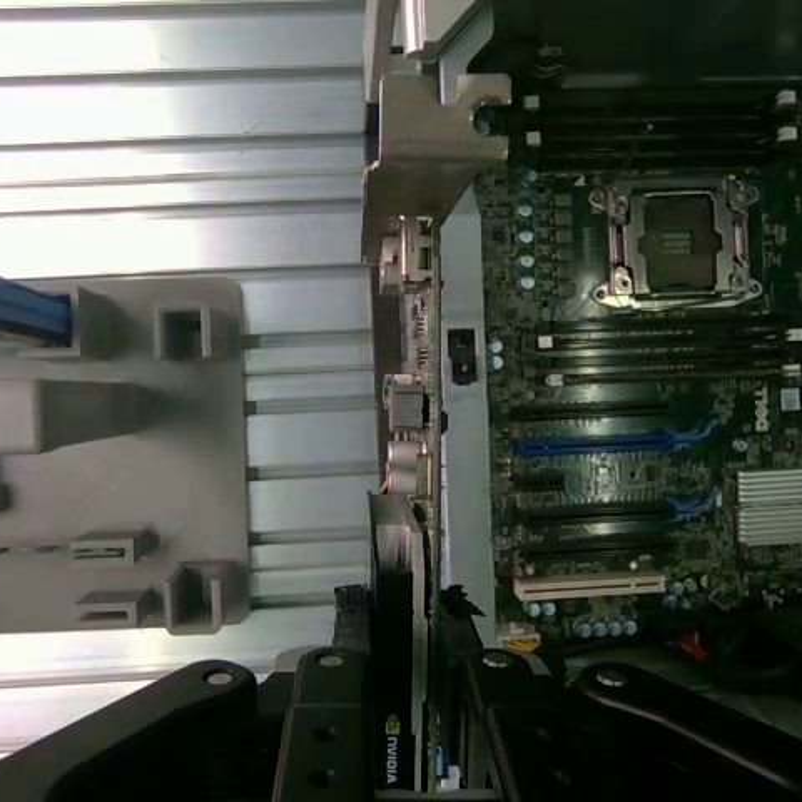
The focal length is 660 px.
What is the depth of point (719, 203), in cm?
38.1
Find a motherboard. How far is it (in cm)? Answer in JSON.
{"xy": [695, 258], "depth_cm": 38.3}
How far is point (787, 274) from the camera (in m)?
0.388
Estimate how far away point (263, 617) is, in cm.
40.2
